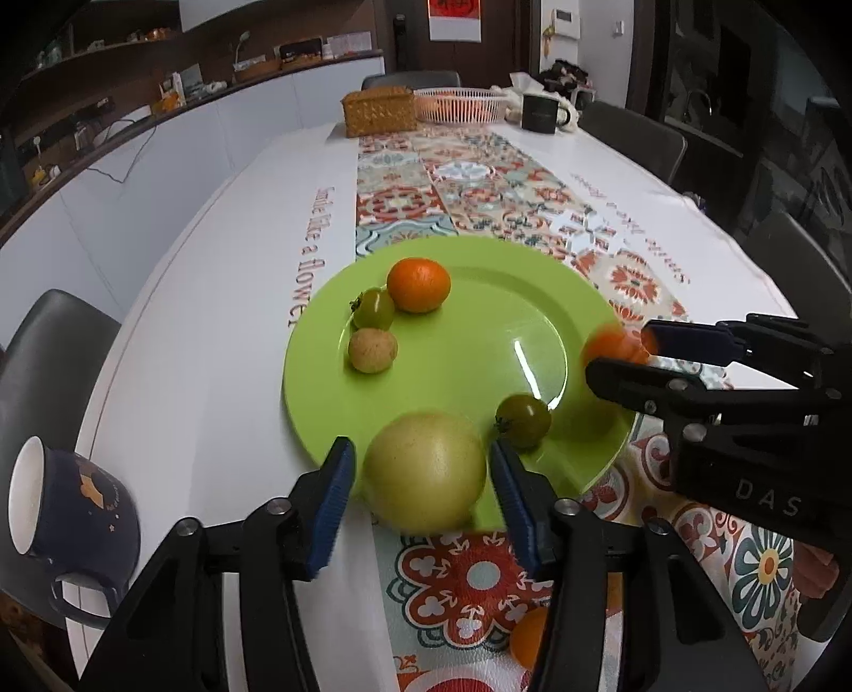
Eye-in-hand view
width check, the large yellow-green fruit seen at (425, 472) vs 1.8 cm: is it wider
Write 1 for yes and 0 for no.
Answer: 1
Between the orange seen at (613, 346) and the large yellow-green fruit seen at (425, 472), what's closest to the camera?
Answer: the large yellow-green fruit
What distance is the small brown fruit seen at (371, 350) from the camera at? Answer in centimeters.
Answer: 18.1 cm
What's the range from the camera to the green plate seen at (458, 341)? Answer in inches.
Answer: 8.3 in
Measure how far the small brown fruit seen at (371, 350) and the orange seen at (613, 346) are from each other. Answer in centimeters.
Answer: 12.7 cm
